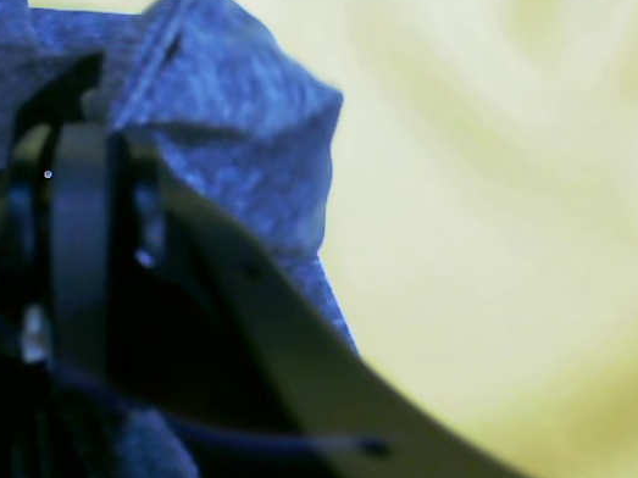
Estimate the distance from the camera to the spot at (x=604, y=118).
Answer: 21.6 centimeters
Give me the range from the camera to the spot at (x=356, y=433).
Answer: 6.4 centimeters
Please report the distance between the lens and the spot at (x=411, y=165).
Answer: 19.7 centimeters
Give me the range from the camera to the spot at (x=489, y=413).
Answer: 19.6 centimeters
Guess how far the spot at (x=470, y=85) is from the lens.
Answer: 20.5 centimeters
Measure the spot at (x=536, y=44) to the spot at (x=609, y=305), straight line.
Answer: 7.6 centimeters
the depth at the spot at (x=609, y=305)?
Answer: 20.8 centimeters
Straight-line distance, the spot at (x=470, y=85) to the spot at (x=356, y=433)?
Answer: 15.8 centimeters
